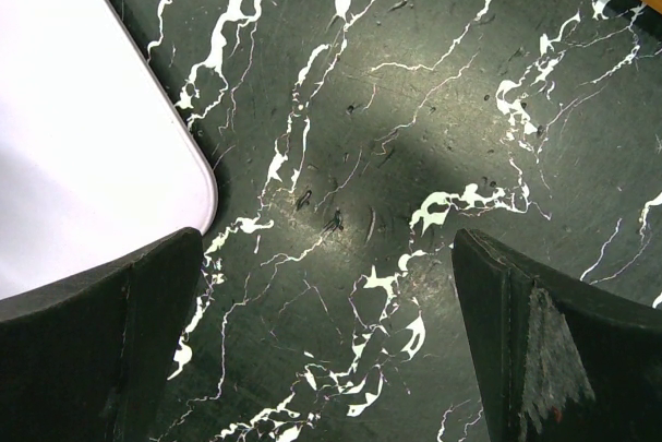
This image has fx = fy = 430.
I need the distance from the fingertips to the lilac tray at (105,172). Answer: 7.0 inches
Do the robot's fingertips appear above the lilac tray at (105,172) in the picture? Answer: no
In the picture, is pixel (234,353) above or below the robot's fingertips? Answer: below
